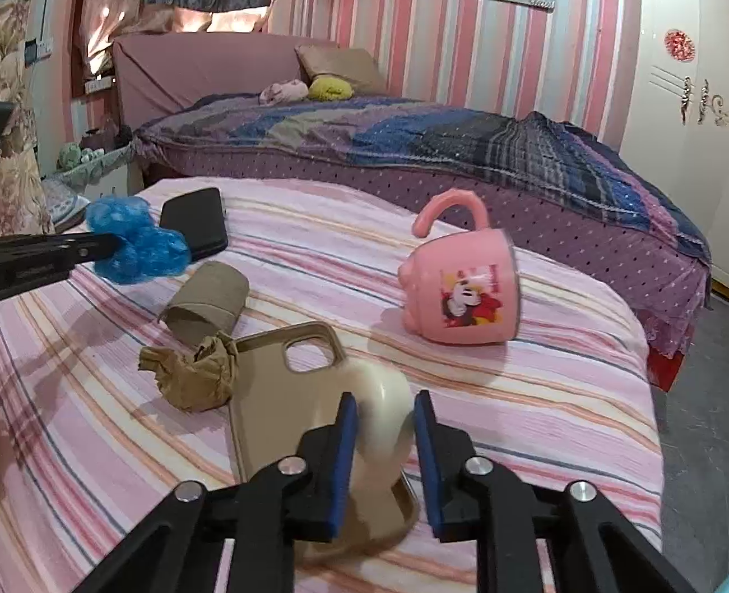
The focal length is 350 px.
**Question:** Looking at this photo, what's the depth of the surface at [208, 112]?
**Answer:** 126.8 cm, roughly.

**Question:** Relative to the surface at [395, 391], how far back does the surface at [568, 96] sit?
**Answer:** It's 177.9 cm deeper.

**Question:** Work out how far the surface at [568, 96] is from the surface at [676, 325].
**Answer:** That's roughly 217.4 cm.

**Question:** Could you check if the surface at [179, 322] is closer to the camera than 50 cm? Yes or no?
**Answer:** Yes

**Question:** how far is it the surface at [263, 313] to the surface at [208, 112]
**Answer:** Close to 145.2 cm.

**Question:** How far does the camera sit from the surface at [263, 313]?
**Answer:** Around 25.3 cm.

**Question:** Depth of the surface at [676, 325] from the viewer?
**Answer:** About 56.1 cm.

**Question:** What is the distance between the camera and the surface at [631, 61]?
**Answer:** Estimated at 130.2 cm.

